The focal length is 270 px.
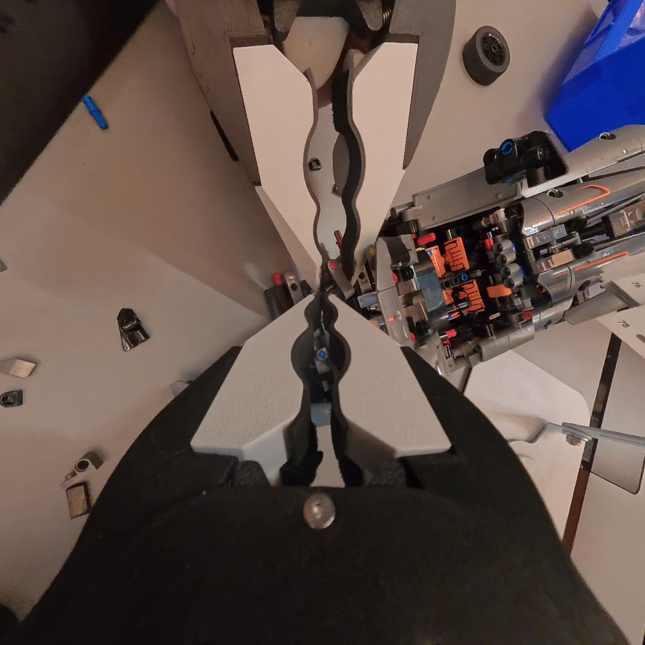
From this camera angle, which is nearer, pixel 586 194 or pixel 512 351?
pixel 586 194

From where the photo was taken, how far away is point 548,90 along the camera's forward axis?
0.953 feet

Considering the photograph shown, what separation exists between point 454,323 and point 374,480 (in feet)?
0.543

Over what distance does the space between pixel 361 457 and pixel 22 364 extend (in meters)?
0.177

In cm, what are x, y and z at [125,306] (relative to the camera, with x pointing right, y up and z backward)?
(-11.5, 0.9, -15.9)

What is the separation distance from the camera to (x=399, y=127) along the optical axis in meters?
0.111

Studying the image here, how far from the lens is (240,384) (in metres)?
0.080

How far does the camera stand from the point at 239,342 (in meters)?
0.180

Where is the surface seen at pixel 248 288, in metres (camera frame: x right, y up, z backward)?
(-0.050, 0.022, -0.183)

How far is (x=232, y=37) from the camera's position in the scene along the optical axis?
3.37 inches

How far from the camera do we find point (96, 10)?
146mm

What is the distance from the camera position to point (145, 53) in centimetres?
16.7

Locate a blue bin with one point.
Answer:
[603,76]

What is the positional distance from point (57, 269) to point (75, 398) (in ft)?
0.234

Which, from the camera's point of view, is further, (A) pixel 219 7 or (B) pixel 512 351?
(B) pixel 512 351

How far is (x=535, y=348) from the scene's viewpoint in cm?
26.9

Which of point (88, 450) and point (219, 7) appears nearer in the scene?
point (219, 7)

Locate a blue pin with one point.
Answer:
[321,353]

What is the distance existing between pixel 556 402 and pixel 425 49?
315mm
